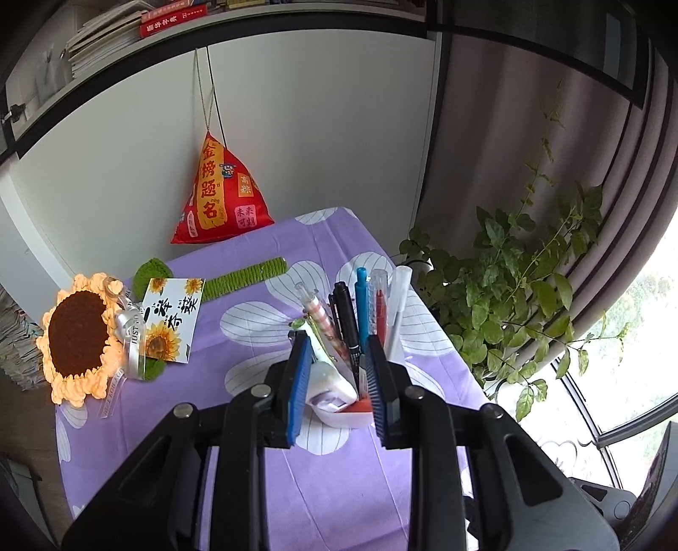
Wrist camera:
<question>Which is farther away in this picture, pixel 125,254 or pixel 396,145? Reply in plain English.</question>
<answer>Of pixel 125,254 and pixel 396,145, the camera is farther from pixel 396,145.</answer>
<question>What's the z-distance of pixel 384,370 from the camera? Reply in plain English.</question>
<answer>Seen from the camera, pixel 384,370 lies at a depth of 9.3 cm.</answer>
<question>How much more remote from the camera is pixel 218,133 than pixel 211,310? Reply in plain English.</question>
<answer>The difference in camera distance, pixel 218,133 minus pixel 211,310, is 12.1 cm.</answer>
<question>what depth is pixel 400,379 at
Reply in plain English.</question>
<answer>The z-distance from the camera to pixel 400,379 is 8.8 cm.</answer>
